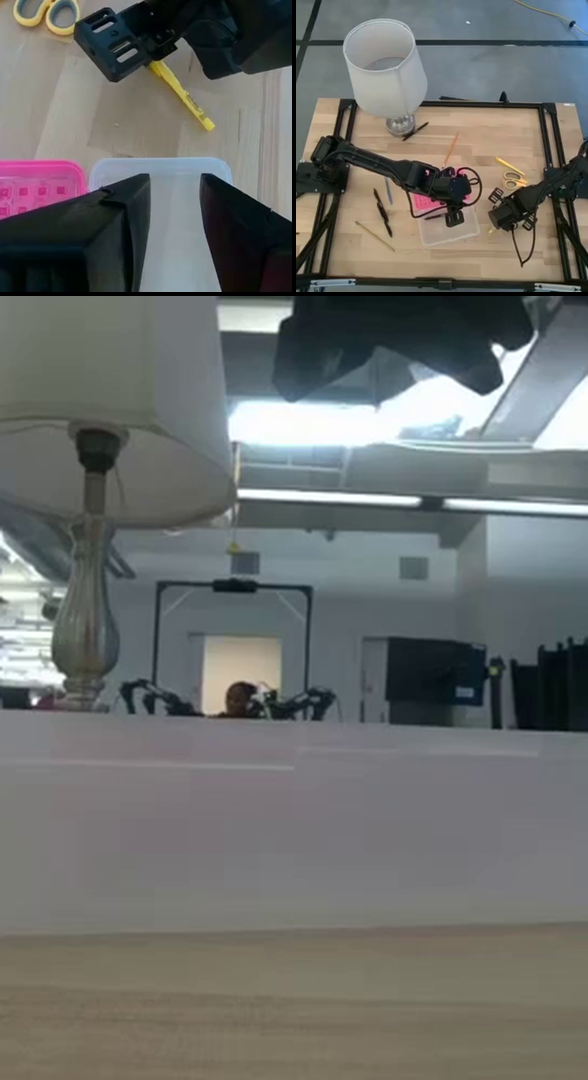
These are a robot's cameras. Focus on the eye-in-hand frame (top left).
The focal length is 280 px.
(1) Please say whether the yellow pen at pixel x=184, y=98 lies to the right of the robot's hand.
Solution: yes
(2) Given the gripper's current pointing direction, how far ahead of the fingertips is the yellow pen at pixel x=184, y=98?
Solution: roughly 22.0 cm
